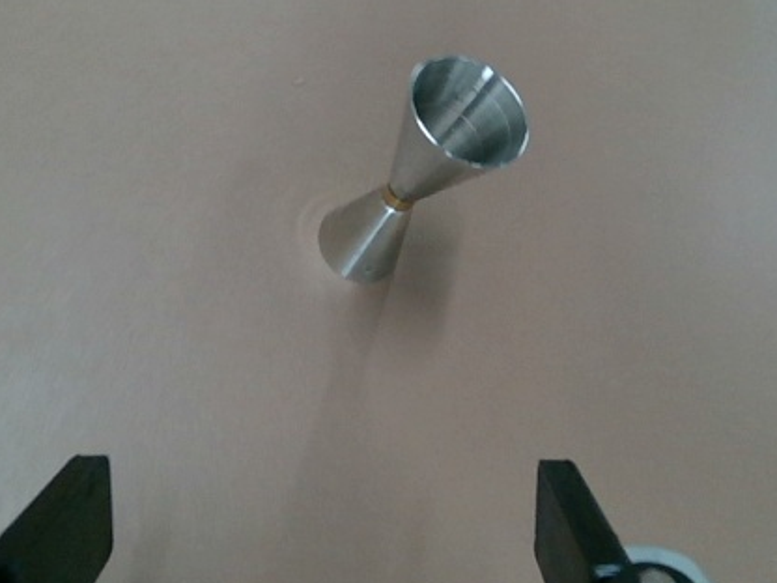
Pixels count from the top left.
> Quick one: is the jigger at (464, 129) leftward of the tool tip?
Nope.
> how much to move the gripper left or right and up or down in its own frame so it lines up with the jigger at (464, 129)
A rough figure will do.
Right: 5 cm, up: 8 cm.
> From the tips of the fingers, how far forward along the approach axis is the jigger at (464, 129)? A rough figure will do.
13 cm.
